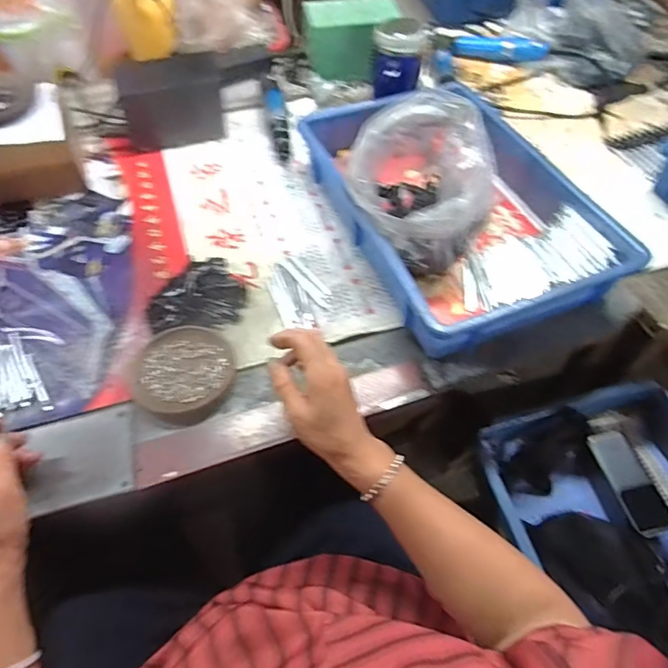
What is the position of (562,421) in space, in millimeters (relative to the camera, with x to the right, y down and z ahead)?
(303, 116, 645)

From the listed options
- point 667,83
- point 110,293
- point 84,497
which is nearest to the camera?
point 84,497

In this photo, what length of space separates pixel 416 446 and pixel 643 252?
0.658 metres

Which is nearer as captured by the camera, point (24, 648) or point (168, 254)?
point (24, 648)

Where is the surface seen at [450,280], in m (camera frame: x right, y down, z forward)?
(0.151, -0.070, 0.636)

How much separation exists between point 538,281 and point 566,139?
1.177 feet

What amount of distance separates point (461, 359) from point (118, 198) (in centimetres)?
55.1

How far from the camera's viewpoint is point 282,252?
2.210 ft

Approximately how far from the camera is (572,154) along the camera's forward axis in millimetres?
796

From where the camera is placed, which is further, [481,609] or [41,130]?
[41,130]

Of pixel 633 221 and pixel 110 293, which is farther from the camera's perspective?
pixel 633 221

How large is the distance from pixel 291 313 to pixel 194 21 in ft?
2.305

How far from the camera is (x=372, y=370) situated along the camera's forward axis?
1.862 ft

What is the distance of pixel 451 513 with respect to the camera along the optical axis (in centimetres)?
42.3

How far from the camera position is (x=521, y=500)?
657 millimetres

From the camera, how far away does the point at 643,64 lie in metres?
0.910

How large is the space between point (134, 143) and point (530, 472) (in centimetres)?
77.4

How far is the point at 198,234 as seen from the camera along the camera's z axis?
686 mm

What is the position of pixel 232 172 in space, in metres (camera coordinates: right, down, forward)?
(-0.159, -0.253, 0.766)

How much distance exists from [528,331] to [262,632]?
1.396 feet

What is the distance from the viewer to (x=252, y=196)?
2.415ft

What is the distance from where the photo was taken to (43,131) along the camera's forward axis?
2.165 feet

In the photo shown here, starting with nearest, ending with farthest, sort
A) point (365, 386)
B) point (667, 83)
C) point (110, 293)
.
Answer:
point (365, 386), point (110, 293), point (667, 83)
